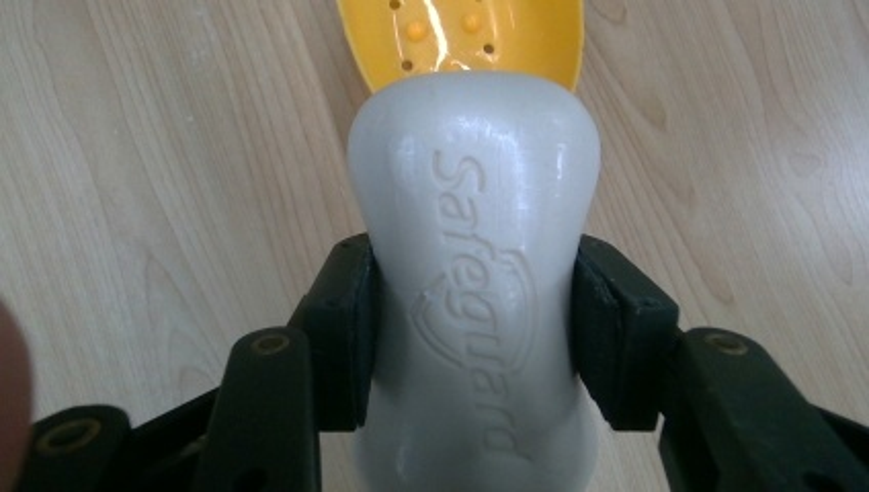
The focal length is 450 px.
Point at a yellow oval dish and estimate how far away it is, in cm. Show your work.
Pixel: (410, 35)
Edge pixels: (351, 46), (581, 46)
Size in the image = 581 - 351 = 230 px
Physical size: about 6.9 cm
Depth = focal length * physical size / size in the image = 450 * 6.9 / 230 = 13.5 cm
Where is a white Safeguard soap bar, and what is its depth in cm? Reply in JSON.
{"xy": [474, 144], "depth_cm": 6.9}
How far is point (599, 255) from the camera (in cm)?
8.5
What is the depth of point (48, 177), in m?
0.174
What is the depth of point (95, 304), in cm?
17.4
